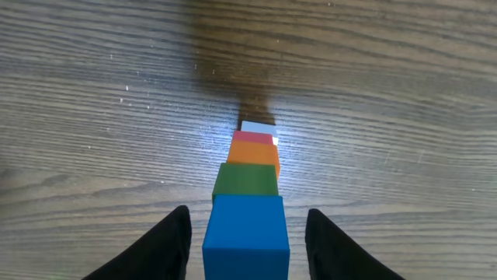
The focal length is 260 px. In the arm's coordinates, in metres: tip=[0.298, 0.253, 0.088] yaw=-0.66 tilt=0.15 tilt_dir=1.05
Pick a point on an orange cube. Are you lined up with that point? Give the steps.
Orange cube: at (254, 152)
Going straight down, the gripper lands at: (248, 220)
Offset right in the image: about 0.002 m
Offset up in the image: about 0.014 m
Image right, in the arm's axes = (cos(yaw), sin(yaw)) = (cos(-0.66), sin(-0.66)) = (0.790, -0.613)
Image up, in the arm's axes = (-sin(yaw), cos(yaw)) = (0.613, 0.790)
Move = offset right * image right + offset up * image up = 0.002 * (0.790, -0.613) + 0.014 * (0.613, 0.790) = (0.010, 0.010) m
Target = tip + move = (0.298, 0.253) + (0.010, 0.010) = (0.308, 0.263) m
Distance to move = sqrt(0.010^2 + 0.010^2) = 0.014 m
Lined up (within 0.02 m)? 0.014 < 0.02, so yes
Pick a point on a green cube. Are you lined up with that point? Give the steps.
Green cube: at (244, 179)
Going straight down, the gripper lands at: (248, 220)
Offset right in the image: about -0.002 m
Offset up in the image: about 0.012 m
Image right, in the arm's axes = (cos(yaw), sin(yaw)) = (cos(-0.66), sin(-0.66)) = (0.790, -0.613)
Image up, in the arm's axes = (-sin(yaw), cos(yaw)) = (0.613, 0.790)
Move = offset right * image right + offset up * image up = -0.002 * (0.790, -0.613) + 0.012 * (0.613, 0.790) = (0.006, 0.011) m
Target = tip + move = (0.298, 0.253) + (0.006, 0.011) = (0.304, 0.264) m
Distance to move = sqrt(0.006^2 + 0.011^2) = 0.013 m
Lined up (within 0.02 m)? 0.013 < 0.02, so yes
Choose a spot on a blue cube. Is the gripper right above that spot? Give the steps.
Blue cube: at (245, 248)
Going straight down, the gripper lands at: (248, 220)
Offset right in the image: about 0.001 m
Offset up in the image: about 0.011 m, ignoring height (the point only appears below the landing spot because of the viewpoint)
Image right, in the arm's axes = (cos(yaw), sin(yaw)) = (cos(-0.66), sin(-0.66)) = (0.790, -0.613)
Image up, in the arm's axes = (-sin(yaw), cos(yaw)) = (0.613, 0.790)
Move = offset right * image right + offset up * image up = 0.001 * (0.790, -0.613) + 0.011 * (0.613, 0.790) = (0.008, 0.008) m
Target = tip + move = (0.298, 0.253) + (0.008, 0.008) = (0.306, 0.261) m
Distance to move = sqrt(0.008^2 + 0.008^2) = 0.011 m
Lined up (within 0.02 m)? 0.011 < 0.02, so yes
